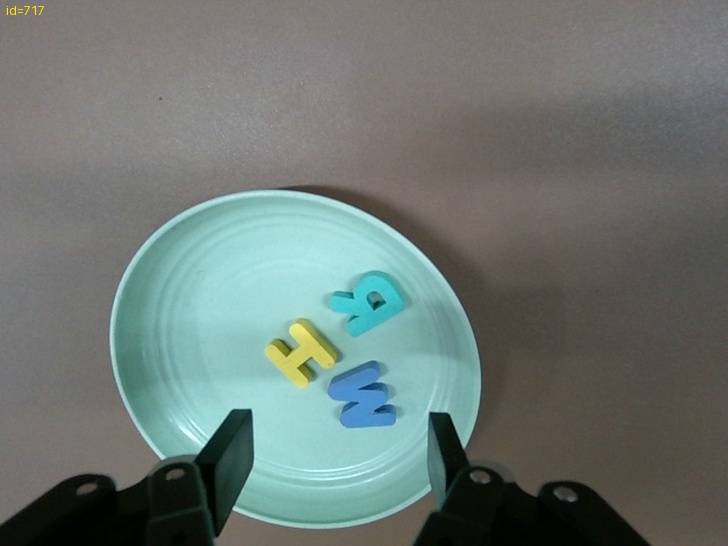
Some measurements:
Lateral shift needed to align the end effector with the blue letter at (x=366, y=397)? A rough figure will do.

The lateral shift required before the jaws line up with the blue letter at (x=366, y=397) is 10 mm to the right.

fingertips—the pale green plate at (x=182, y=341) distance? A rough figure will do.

The distance from the fingertips to the pale green plate at (x=182, y=341) is 138 mm.

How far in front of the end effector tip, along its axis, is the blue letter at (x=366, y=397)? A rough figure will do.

The gripper's remaining advance to be level with the blue letter at (x=366, y=397) is 81 mm.

